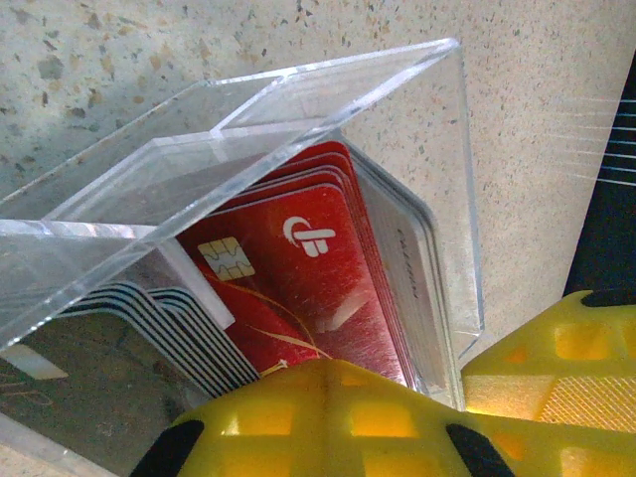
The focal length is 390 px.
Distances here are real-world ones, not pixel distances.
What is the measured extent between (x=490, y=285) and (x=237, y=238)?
1.003 feet

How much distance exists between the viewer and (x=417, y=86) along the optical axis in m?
0.180

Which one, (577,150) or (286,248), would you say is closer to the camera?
(286,248)

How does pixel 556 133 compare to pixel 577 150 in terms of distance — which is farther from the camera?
pixel 577 150

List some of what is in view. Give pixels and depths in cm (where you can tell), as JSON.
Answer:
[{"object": "clear plastic tray", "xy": [298, 89]}, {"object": "credit cards", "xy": [298, 268], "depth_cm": 8.0}]

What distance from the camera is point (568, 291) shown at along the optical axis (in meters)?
0.614

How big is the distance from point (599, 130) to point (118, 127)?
0.566 meters

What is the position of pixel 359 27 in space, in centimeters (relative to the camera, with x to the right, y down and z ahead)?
(1.5, -7.9, 14.4)

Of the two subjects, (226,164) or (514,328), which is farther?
(514,328)

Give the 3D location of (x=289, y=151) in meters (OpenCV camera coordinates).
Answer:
(-0.005, -0.014, 0.063)

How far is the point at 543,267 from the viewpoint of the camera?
453mm

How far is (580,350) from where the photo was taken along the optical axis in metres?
0.091

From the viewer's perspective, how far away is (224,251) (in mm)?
78

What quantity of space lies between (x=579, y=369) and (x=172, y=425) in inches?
3.32

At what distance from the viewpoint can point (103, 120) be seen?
92 mm

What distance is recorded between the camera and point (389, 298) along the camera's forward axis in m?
0.088

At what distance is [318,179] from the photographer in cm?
6.8

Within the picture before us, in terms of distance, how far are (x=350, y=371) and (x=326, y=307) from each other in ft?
0.048
